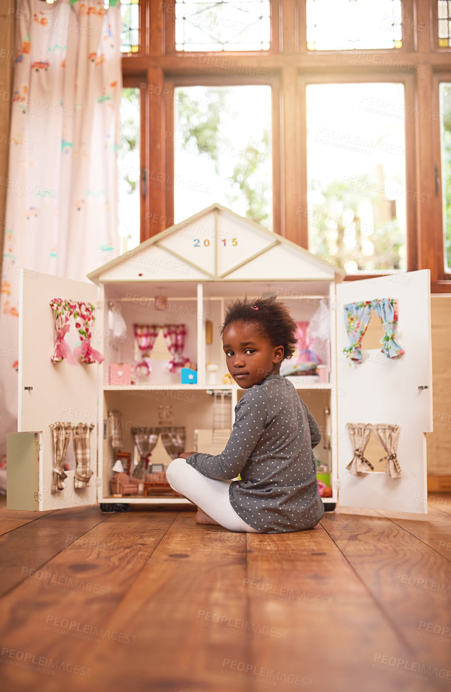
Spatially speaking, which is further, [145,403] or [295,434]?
[145,403]

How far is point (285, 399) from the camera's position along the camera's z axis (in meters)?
2.09

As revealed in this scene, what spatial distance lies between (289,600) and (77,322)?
1.76 meters

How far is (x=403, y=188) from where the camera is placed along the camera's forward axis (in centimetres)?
370

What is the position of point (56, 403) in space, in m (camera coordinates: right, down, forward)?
(-0.74, 0.25, 2.56)

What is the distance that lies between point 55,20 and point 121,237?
1.45 meters

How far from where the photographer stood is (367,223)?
3.70 m

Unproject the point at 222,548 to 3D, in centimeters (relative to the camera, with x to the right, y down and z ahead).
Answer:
(-1, 64, 185)

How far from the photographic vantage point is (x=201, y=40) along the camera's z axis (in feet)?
12.4

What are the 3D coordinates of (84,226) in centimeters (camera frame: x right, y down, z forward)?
(-83, -70, 344)

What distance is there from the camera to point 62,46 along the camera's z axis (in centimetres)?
356

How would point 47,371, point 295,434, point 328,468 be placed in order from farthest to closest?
point 328,468 > point 47,371 > point 295,434

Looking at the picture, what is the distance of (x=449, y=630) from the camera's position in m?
1.12

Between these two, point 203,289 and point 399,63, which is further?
point 399,63

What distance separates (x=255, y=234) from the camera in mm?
2752

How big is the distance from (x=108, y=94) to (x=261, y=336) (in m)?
2.17

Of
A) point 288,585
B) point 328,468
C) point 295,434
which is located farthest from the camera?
point 328,468

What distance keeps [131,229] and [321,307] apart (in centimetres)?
133

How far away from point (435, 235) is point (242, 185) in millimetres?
1237

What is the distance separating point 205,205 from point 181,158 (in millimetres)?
336

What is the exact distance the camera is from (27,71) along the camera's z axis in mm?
3525

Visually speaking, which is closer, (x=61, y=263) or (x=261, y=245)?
(x=261, y=245)

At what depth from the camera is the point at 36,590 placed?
137 cm
